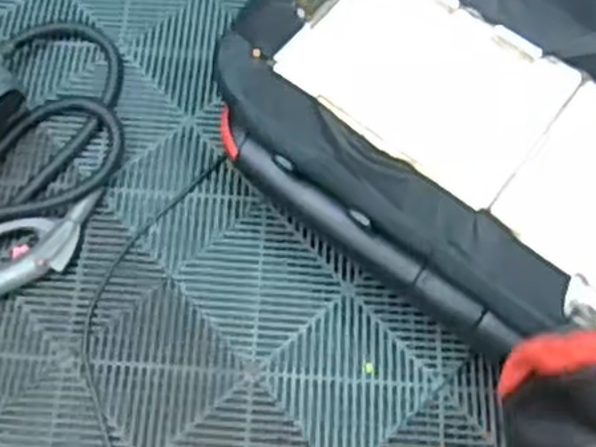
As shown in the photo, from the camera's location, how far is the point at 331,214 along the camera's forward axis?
4.194ft

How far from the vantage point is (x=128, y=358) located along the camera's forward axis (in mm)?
1362

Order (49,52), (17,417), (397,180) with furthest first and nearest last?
(49,52)
(17,417)
(397,180)

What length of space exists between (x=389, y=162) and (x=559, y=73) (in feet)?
0.989

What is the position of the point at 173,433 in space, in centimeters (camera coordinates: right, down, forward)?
(-17.3, 28.6, 132.5)

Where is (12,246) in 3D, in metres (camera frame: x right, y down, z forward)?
(-0.426, 0.034, 1.380)

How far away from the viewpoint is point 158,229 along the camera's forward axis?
1.440 meters

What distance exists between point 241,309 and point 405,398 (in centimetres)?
26.6

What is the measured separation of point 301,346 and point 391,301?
0.493 feet

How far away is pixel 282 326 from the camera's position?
54.63 inches

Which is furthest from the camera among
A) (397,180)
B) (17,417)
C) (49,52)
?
(49,52)

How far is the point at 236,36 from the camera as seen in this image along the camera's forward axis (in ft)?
4.248

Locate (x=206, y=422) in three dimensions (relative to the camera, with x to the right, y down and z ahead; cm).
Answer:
(-12.8, 27.3, 133.3)

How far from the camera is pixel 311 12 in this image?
131.8 centimetres

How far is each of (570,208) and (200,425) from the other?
23.02 inches

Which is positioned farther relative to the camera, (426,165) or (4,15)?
(4,15)

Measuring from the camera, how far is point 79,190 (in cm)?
143.6

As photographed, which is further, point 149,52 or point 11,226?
point 149,52

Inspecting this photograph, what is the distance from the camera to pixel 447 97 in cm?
129.2

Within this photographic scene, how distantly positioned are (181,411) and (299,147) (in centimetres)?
42.0

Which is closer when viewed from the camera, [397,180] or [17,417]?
[397,180]

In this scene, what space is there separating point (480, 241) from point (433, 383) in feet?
0.867

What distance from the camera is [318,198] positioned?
1270 millimetres
